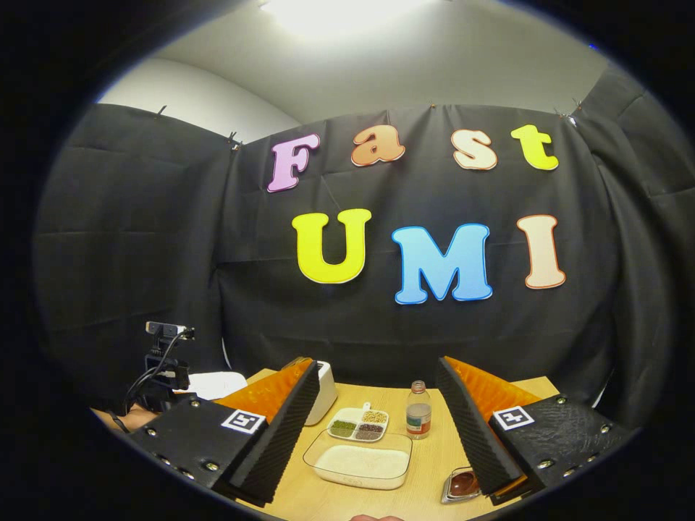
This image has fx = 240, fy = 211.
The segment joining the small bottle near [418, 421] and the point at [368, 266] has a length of 60.6 centimeters.
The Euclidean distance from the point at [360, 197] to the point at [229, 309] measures 80.4 centimeters.
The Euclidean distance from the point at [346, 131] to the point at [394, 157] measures 31.1 centimeters.
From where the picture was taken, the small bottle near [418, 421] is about 38.4 centimeters away.
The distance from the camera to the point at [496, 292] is 68.2 centimeters.
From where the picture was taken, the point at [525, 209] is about 66.5 centimeters away.
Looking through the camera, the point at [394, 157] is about 85.8 centimeters away.
